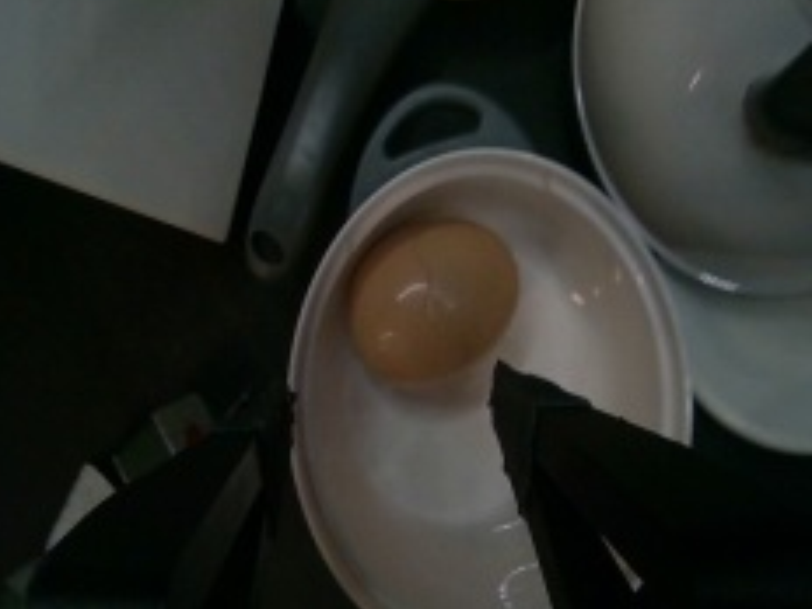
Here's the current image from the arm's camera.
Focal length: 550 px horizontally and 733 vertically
Query: will need to grip the brown egg, how wide is it
Use a full sentence.
Result: From the image, the width of the brown egg is estimated at 2.2 inches.
Query: From where this photo was taken, how far away is the brown egg? Use a full sentence.
Result: From the lens, the brown egg is about 7.1 inches away.
